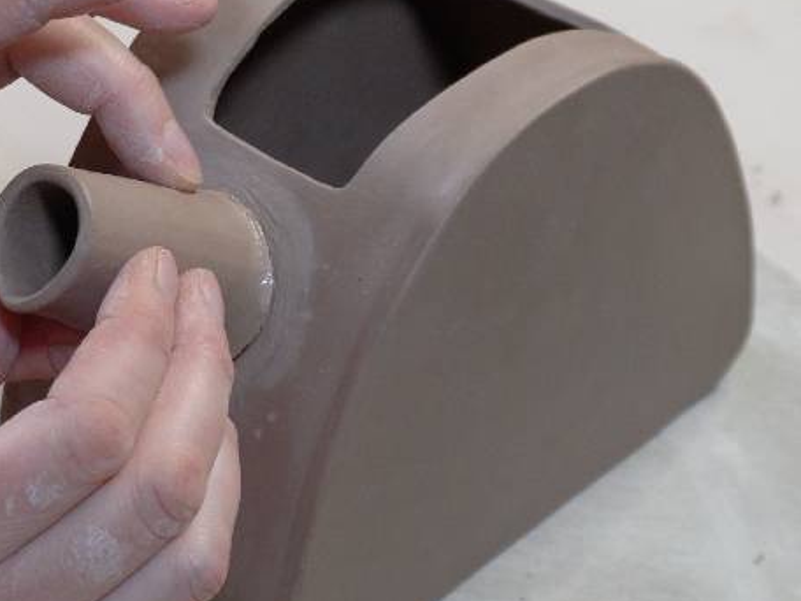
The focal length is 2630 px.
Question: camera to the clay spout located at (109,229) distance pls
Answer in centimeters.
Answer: 54.7 cm

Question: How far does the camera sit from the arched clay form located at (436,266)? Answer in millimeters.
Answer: 573 mm

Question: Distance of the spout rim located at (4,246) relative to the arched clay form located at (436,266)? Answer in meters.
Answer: 0.095 m

